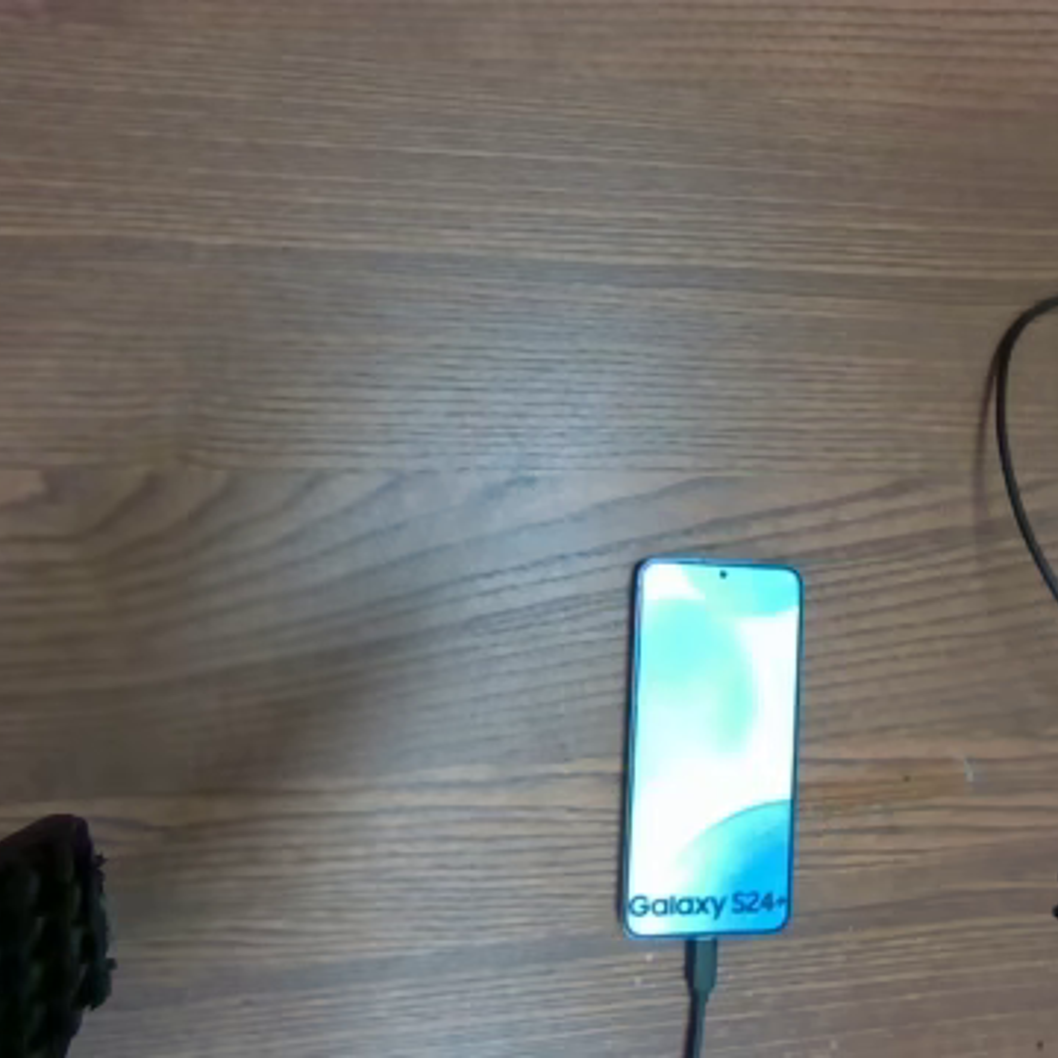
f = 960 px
Question: Which lateral direction should the phone be displaced in so that it is horizontally centred in the frame, the camera remaining stationary? Return JSON.
Answer: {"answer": "left"}

Question: if the fingers only open to 1 inch, is the phone too wide for them? Return JSON.
Answer: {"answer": true}

